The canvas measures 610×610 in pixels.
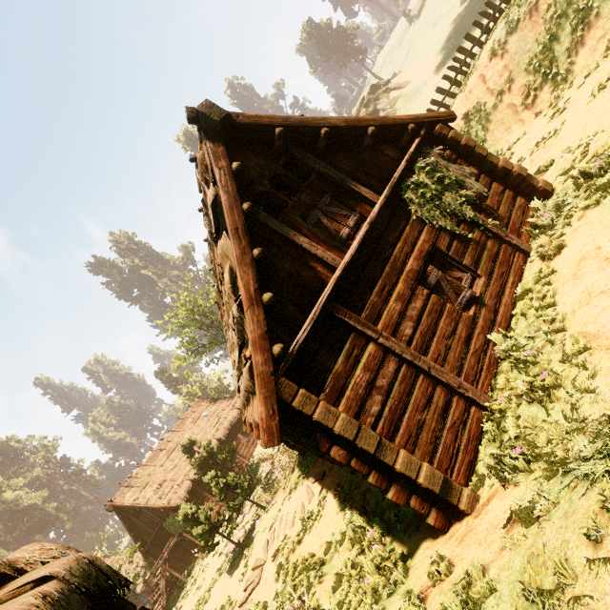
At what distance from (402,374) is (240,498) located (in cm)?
2257

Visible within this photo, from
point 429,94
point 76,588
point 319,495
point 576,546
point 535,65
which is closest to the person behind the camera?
point 576,546

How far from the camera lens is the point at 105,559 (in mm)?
36594

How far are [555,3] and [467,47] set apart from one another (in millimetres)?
30394

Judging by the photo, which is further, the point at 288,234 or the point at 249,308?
the point at 288,234

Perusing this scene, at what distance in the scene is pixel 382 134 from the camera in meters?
7.88

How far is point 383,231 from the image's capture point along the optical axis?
6578 millimetres

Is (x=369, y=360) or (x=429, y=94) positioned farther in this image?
(x=429, y=94)

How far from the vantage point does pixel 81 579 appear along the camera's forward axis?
322cm

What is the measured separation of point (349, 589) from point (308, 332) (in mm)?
4649

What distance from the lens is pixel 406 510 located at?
6.02 meters

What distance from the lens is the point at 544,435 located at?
4.30 metres

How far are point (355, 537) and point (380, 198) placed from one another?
25.3 ft

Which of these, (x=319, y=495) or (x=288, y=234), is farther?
(x=319, y=495)

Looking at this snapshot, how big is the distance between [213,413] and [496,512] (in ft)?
100

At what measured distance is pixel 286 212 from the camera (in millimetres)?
6590

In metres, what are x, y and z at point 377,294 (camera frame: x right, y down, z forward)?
(1.43, -0.20, 5.98)

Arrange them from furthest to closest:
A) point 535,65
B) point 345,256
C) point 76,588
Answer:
1. point 535,65
2. point 345,256
3. point 76,588

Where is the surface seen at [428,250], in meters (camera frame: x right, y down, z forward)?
(2.67, -1.19, 6.61)

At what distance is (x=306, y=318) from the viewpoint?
19.2ft

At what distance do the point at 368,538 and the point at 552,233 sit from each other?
25.0 ft

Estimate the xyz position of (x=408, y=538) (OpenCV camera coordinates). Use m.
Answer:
(1.88, 4.23, 5.54)

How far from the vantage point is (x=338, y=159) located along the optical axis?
7520 mm
